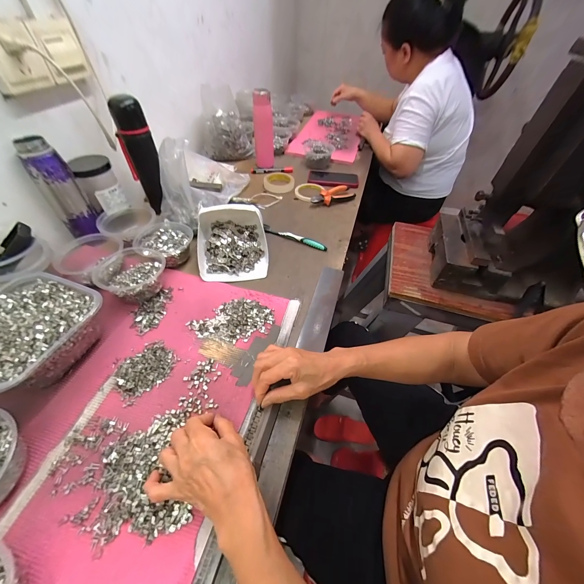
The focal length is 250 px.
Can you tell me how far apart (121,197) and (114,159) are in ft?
0.324

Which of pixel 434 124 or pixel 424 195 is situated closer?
pixel 434 124

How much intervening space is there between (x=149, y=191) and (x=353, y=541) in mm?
874

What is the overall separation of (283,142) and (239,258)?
0.632m

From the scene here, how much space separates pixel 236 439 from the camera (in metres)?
0.307

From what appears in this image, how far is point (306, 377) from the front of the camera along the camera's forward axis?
34.6 centimetres

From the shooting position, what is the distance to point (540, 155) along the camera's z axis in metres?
0.423

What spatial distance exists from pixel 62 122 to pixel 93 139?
0.059m

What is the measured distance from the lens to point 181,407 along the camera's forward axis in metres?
0.369

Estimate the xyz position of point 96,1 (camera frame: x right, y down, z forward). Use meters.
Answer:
(-0.453, -0.672, 0.588)

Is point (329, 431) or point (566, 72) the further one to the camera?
point (329, 431)

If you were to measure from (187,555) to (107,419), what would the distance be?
197mm

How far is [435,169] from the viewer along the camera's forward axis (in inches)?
38.98

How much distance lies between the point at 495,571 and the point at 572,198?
1.774 feet

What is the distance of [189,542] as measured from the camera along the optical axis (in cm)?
28.1

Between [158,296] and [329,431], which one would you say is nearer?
[158,296]

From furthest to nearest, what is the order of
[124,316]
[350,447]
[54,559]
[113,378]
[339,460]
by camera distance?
[350,447] → [339,460] → [124,316] → [113,378] → [54,559]

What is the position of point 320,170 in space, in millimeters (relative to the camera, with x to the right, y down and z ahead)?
(101, -430, 901)

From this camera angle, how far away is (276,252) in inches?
24.10

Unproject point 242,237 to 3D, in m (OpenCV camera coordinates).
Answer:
(-0.114, -0.125, 0.590)

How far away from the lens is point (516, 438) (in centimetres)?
24.4

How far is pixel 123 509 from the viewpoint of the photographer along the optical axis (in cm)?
29.3

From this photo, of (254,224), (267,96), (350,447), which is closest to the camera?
(254,224)
